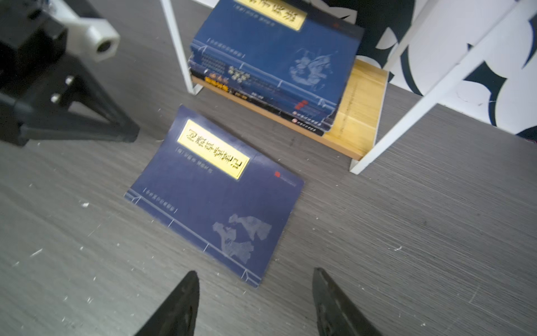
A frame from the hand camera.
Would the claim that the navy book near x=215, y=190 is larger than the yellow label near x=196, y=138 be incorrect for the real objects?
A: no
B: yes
A: no

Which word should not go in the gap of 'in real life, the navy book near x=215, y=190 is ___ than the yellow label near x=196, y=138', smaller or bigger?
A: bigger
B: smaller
B: smaller

